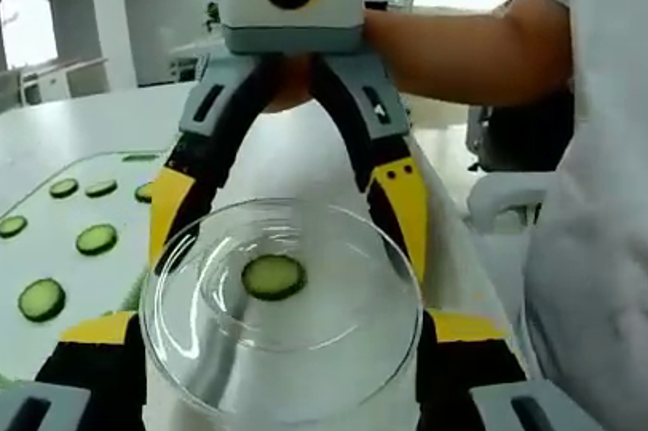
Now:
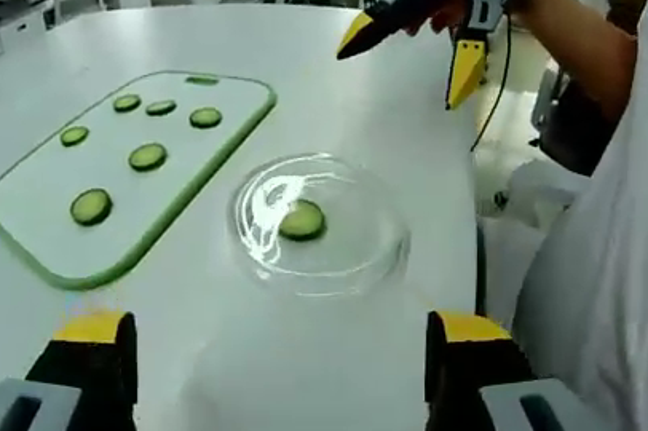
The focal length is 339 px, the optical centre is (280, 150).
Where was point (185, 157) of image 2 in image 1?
[137, 234]
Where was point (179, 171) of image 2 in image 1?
[133, 249]
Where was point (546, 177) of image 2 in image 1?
[506, 186]
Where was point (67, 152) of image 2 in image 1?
[6, 244]
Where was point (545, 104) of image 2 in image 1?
[476, 128]
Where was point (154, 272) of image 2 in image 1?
hidden
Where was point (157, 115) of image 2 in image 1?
[98, 196]
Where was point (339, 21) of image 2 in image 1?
hidden
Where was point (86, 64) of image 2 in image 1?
[17, 156]
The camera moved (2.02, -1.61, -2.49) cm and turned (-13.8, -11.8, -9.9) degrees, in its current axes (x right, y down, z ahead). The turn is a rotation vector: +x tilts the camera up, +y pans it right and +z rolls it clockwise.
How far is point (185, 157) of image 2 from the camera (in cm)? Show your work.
Same point in image 1: (137, 234)
Lens distortion: too large to triangulate
Depth: about 26.2 cm
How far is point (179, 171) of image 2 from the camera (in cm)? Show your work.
Same point in image 1: (133, 249)
Lens distortion: too large to triangulate
Depth: about 24.7 cm
